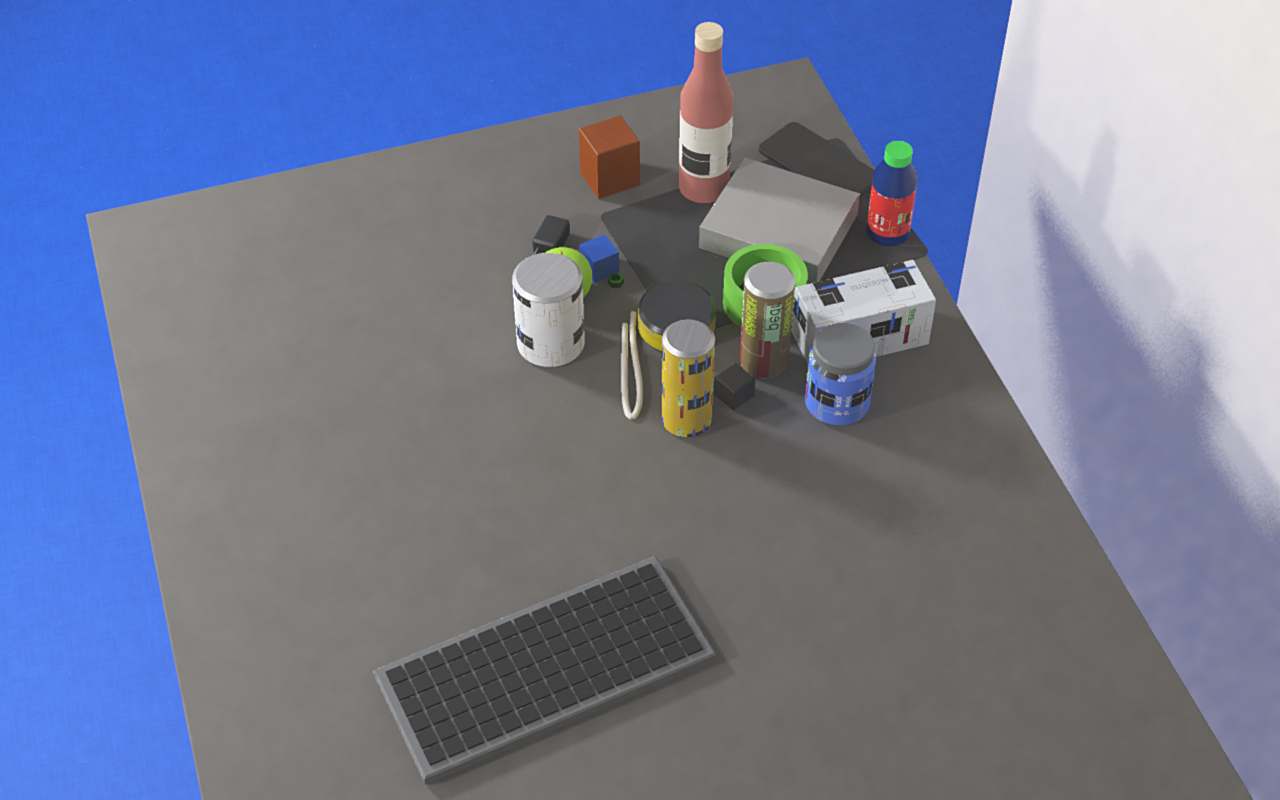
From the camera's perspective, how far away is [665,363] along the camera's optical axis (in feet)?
6.309

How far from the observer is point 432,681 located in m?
1.787

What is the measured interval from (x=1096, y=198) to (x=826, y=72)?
1.425 m

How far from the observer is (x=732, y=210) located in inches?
85.29

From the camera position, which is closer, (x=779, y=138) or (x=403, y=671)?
(x=403, y=671)

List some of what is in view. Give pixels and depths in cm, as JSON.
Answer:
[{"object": "jar", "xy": [840, 374], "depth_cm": 194.2}, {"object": "bottle", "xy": [892, 196], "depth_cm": 211.9}]

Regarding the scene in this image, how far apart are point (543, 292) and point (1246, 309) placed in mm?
778

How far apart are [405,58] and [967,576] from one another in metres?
2.204

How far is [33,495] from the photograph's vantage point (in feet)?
9.995

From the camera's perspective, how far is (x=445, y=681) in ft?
5.856

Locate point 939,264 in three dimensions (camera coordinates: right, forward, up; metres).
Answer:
(0.536, 3.379, 0.242)

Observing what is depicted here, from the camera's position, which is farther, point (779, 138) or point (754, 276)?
point (779, 138)

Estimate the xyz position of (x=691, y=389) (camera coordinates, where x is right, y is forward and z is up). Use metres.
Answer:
(0.053, 1.932, 0.011)

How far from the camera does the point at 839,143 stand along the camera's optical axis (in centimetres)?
229.2

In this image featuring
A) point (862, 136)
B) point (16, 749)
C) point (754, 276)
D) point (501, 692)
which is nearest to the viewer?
point (501, 692)

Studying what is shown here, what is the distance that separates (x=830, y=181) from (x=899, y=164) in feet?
0.509

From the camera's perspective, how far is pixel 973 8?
3850 millimetres

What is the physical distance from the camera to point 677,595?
1850 mm
